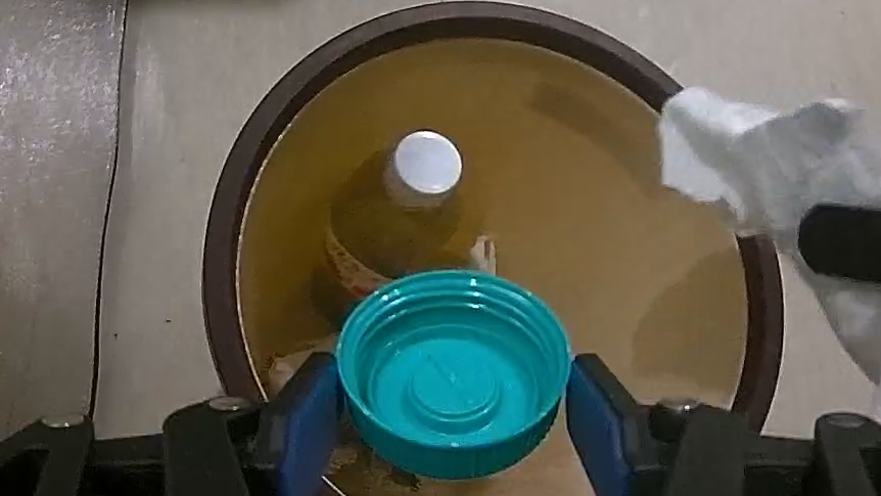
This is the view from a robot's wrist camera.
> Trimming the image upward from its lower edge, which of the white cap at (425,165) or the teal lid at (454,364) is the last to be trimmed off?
the white cap
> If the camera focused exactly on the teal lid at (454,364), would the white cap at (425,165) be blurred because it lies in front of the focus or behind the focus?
behind the focus
